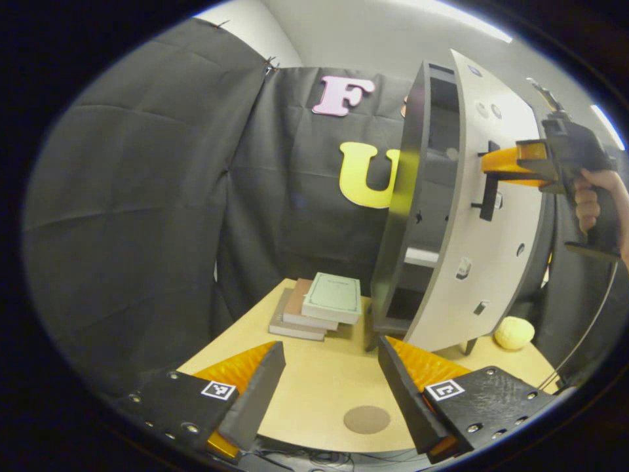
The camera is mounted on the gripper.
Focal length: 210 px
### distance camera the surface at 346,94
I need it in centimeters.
83.2 centimeters.

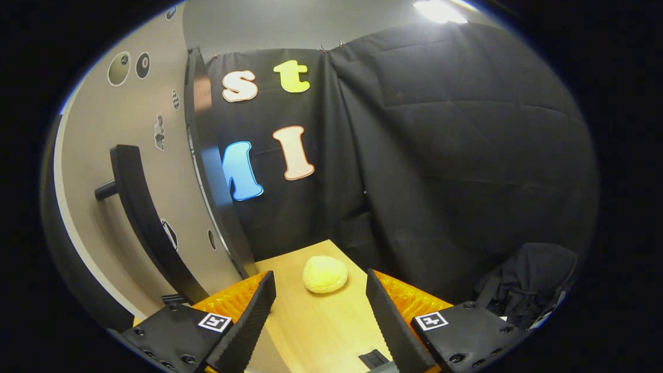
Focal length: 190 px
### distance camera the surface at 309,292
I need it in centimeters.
57.4 centimeters.

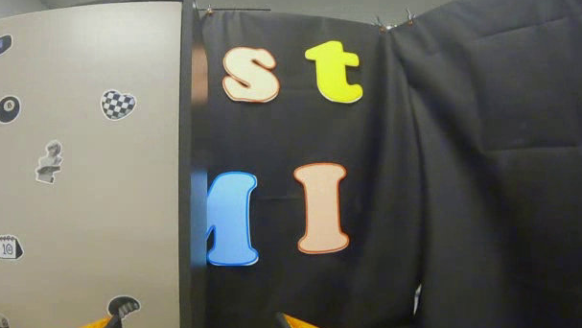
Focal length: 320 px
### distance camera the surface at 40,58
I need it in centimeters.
31.0 centimeters.

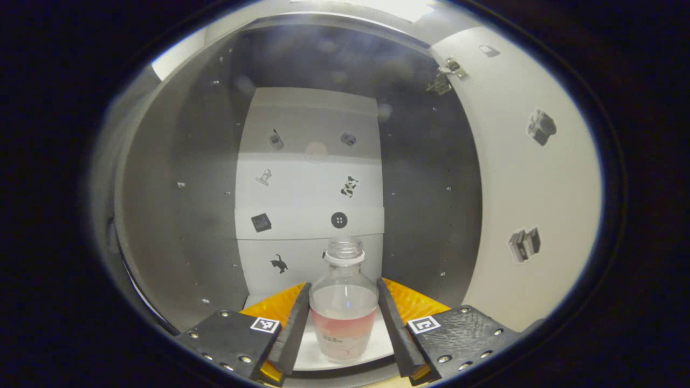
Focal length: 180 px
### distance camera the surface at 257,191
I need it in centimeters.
34.3 centimeters.

